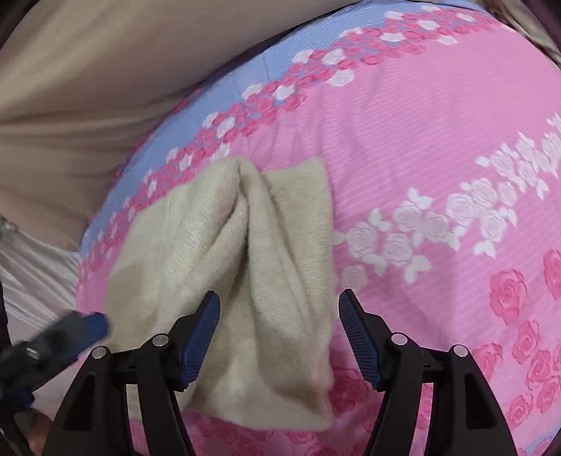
The point at (343, 283) and the point at (176, 155): which is further from the camera?
[A] the point at (176, 155)
[B] the point at (343, 283)
-> [A]
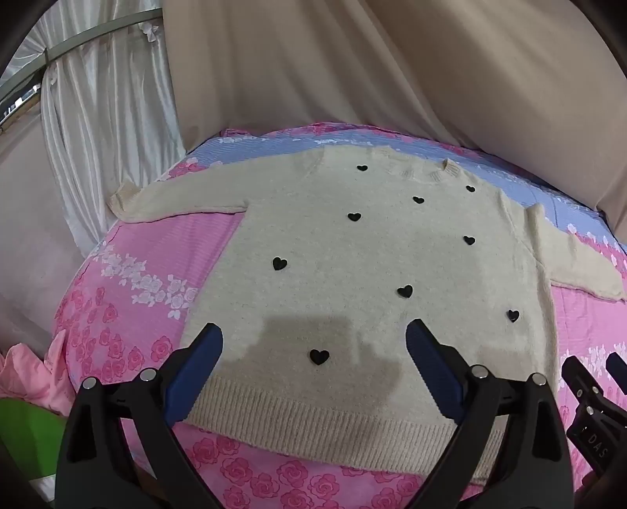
The point at (461, 382) and the point at (374, 139): which is further from the camera?
[A] the point at (461, 382)
[B] the point at (374, 139)
-> [B]
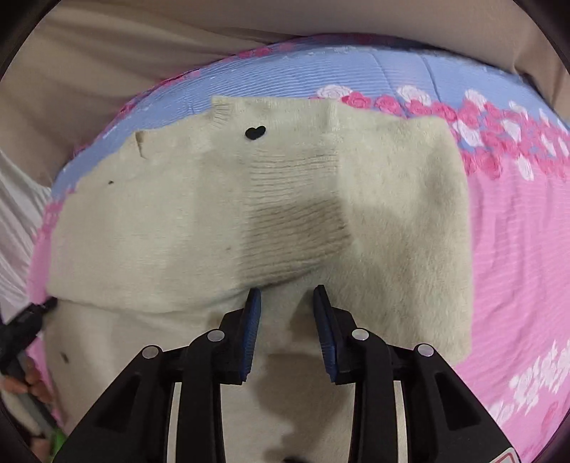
The point at (306, 123) and the point at (296, 347): which is further from the camera?
[A] the point at (306, 123)
[B] the point at (296, 347)
-> [A]
